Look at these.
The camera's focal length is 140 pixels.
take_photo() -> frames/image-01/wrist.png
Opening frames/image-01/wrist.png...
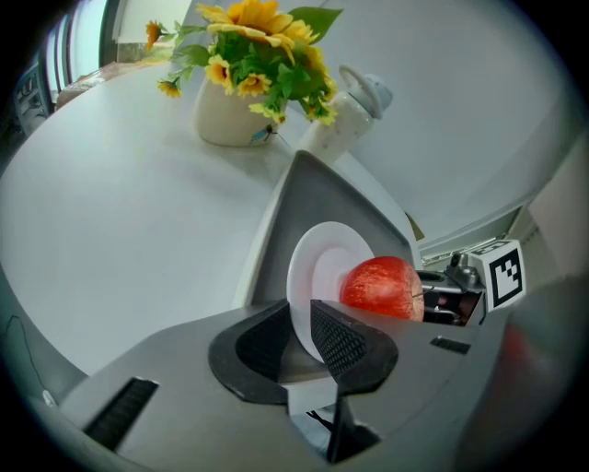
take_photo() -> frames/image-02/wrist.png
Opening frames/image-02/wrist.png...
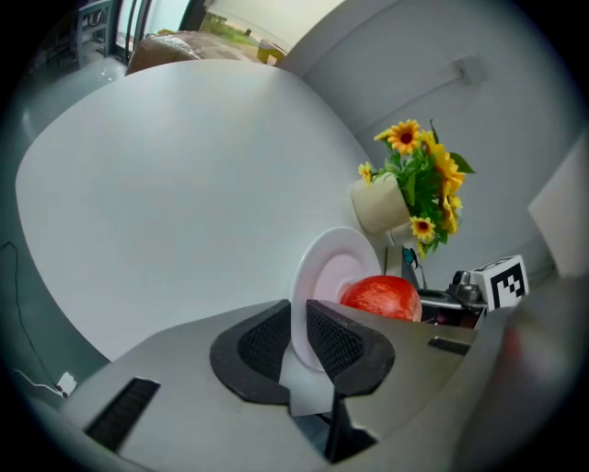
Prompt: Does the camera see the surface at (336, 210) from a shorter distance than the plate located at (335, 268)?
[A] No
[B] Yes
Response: [A]

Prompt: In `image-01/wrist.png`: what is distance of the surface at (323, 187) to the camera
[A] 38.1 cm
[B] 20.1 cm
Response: [B]

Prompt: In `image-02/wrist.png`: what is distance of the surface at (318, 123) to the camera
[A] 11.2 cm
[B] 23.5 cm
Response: [B]

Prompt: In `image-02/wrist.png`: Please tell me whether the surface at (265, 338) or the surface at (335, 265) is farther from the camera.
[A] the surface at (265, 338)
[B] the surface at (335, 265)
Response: [B]

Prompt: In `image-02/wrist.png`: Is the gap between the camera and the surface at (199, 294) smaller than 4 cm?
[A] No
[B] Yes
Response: [A]

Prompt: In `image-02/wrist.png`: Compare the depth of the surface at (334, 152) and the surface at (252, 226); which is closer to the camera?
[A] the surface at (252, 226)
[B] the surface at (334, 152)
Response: [A]

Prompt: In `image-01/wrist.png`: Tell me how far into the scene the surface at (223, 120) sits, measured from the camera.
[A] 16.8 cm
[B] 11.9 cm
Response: [B]

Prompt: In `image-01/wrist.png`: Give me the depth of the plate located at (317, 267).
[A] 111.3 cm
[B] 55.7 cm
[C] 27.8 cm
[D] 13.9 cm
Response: [D]

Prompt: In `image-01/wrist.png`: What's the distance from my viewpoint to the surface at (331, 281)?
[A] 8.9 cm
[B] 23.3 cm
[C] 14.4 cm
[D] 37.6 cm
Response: [C]

